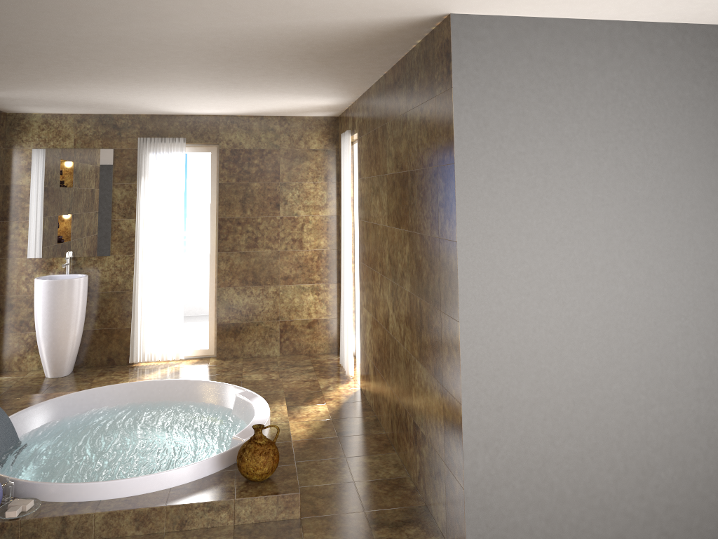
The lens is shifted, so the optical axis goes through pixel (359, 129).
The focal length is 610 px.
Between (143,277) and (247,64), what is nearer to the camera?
(247,64)

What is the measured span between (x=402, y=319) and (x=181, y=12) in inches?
88.3

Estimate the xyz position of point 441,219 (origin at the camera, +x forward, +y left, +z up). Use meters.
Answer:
(3.00, -0.41, -0.44)

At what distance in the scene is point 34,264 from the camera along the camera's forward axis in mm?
5948

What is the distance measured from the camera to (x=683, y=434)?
2862mm

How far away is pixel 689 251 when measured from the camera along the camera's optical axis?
9.74 ft

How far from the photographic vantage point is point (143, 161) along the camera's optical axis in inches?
245

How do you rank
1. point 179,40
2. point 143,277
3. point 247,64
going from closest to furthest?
1. point 179,40
2. point 247,64
3. point 143,277

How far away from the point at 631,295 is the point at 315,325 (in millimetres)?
4077

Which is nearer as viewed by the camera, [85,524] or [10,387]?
[85,524]

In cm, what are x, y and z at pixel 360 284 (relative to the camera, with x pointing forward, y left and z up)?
(524, -1, -134)

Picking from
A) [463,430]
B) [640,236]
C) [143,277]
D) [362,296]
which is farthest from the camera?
[143,277]

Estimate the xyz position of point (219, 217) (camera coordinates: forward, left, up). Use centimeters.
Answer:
(630, 145, -91)

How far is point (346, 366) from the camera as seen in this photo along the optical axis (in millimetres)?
5510

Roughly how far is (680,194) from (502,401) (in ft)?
4.37

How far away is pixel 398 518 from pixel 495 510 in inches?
26.0

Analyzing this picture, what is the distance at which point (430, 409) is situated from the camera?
3164 millimetres

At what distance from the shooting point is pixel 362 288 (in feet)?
16.7

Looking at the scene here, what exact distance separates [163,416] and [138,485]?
127 cm

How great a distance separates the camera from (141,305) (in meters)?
6.04

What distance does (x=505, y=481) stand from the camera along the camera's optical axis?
2.69 meters

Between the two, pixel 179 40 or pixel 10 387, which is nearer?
pixel 179 40

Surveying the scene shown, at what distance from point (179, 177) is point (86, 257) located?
118cm
